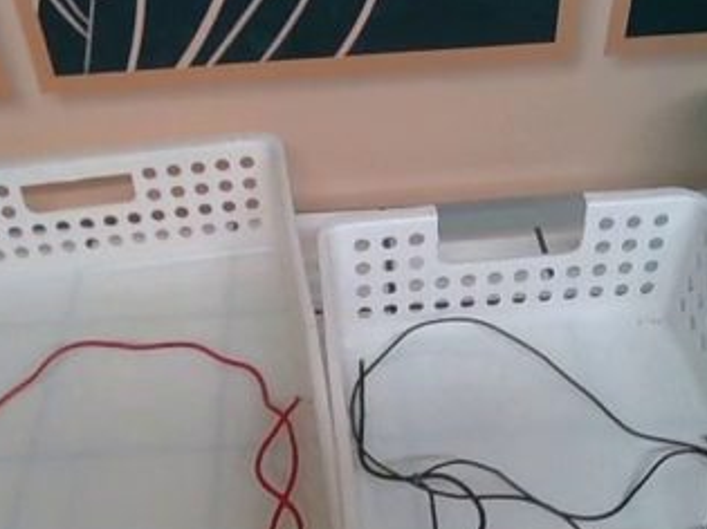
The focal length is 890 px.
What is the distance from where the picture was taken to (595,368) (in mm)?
490

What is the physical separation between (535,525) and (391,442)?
0.272ft

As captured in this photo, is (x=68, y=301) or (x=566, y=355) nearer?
(x=566, y=355)

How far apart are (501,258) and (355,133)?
5.74 inches

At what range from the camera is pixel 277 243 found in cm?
56.2

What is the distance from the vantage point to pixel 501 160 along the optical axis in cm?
60.2

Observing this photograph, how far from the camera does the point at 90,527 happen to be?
1.389 ft

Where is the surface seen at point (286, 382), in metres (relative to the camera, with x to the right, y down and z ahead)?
(-0.037, 0.065, 0.489)

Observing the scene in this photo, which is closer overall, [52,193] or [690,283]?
[690,283]

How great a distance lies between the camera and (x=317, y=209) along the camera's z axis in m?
0.62

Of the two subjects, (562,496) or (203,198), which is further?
(203,198)

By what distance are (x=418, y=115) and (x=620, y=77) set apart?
0.13 m

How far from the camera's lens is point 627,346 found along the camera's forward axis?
1.640 feet

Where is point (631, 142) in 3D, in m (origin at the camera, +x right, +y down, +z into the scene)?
(0.186, -0.082, 0.599)

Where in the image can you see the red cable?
[155,346]

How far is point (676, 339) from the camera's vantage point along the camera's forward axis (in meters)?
0.50

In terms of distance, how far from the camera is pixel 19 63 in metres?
0.53

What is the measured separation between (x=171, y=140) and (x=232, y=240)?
0.08 meters
